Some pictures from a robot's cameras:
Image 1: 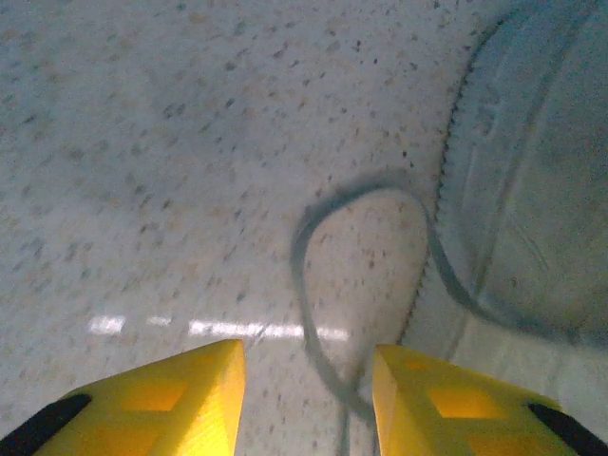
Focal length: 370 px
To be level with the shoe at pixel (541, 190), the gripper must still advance 3.0cm.
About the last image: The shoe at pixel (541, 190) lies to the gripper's right.
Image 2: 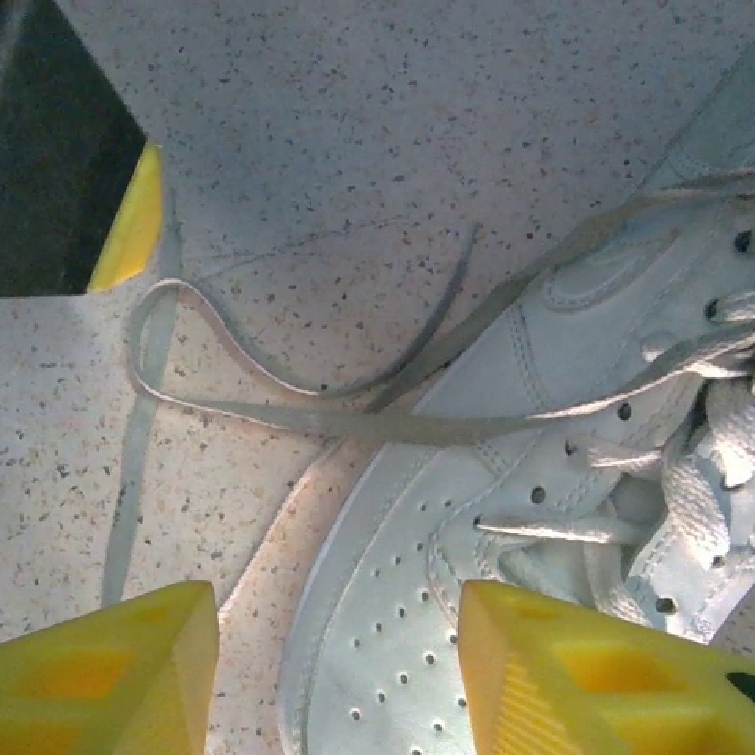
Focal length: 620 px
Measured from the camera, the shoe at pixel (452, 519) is 14.2cm away.
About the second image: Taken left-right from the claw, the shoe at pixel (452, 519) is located 2.7cm right.
